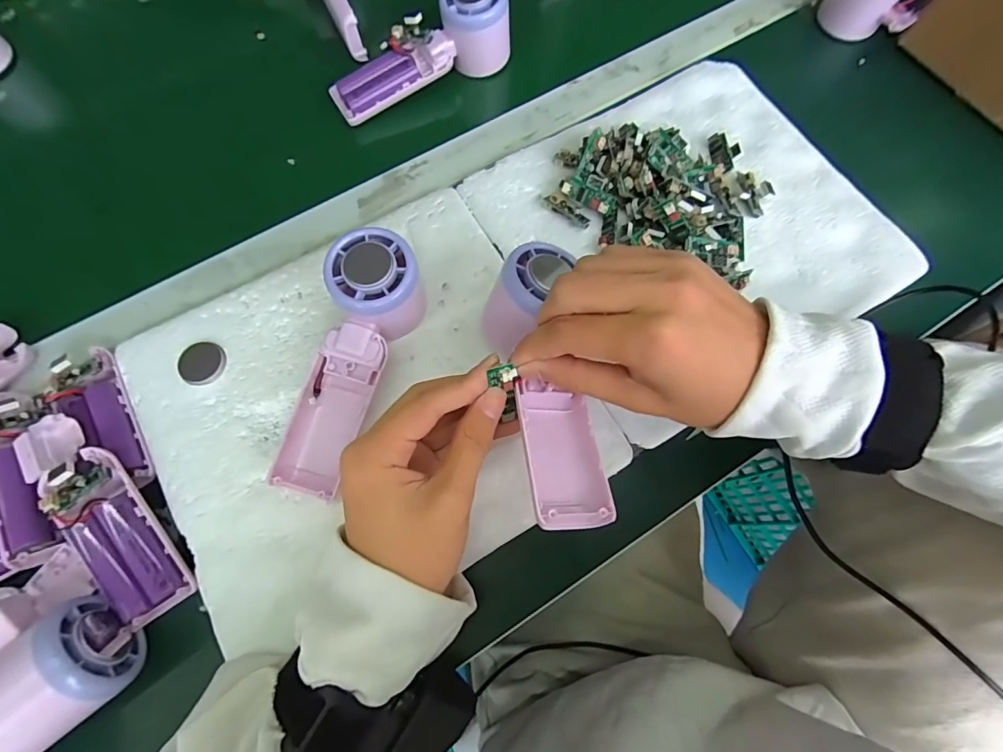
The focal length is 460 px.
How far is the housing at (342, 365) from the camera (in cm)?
30.2
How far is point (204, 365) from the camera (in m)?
0.31
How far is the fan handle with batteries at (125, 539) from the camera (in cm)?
26.7
